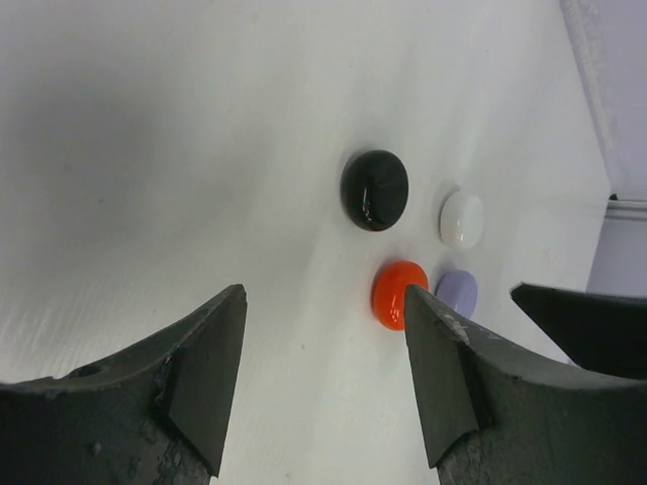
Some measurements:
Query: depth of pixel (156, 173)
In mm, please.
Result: around 158 millimetres
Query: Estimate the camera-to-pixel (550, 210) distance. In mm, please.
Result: around 514 millimetres
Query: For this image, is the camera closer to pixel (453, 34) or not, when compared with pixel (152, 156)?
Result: no
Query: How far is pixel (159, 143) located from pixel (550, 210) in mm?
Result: around 505 millimetres
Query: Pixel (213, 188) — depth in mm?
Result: around 176 millimetres
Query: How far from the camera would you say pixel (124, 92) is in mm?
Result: around 145 millimetres
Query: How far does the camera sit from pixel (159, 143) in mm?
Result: around 157 millimetres
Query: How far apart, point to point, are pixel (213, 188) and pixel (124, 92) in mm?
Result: around 51 millimetres
